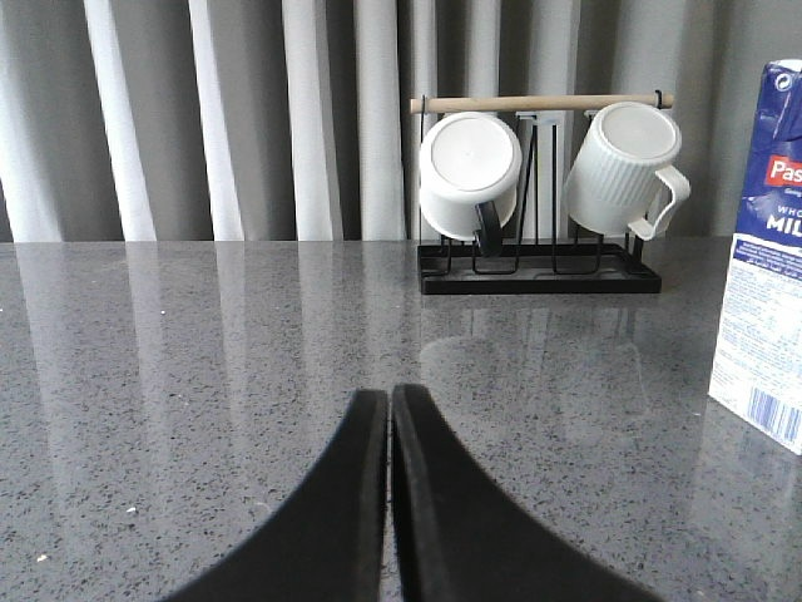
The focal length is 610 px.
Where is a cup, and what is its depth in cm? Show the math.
Position in the image: (633, 141)
Edge pixels: (607, 233), (661, 110)
Span in the image = √((661 − 607)² + (233 − 110)²) = 134 px
True span ≈ 11.4 cm
Depth = focal length × true span ÷ span in the image = 610 × 11.4 ÷ 134 = 51.9 cm
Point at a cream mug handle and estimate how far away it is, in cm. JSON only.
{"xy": [669, 174], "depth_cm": 50.6}
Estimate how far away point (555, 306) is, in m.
0.541
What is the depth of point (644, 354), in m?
0.450
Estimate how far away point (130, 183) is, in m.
0.758
